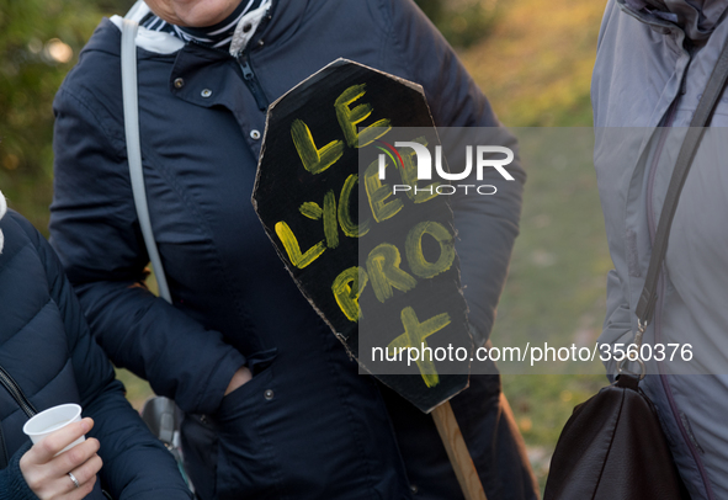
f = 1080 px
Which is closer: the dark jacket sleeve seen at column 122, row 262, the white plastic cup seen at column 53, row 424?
The white plastic cup.
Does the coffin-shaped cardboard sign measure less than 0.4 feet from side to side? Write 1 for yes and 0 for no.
0
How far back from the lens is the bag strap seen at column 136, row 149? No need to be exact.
Approximately 5 feet.
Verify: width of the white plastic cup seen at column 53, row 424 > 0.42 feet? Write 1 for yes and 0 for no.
0
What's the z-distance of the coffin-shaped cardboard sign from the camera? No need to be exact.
Approximately 5 feet.
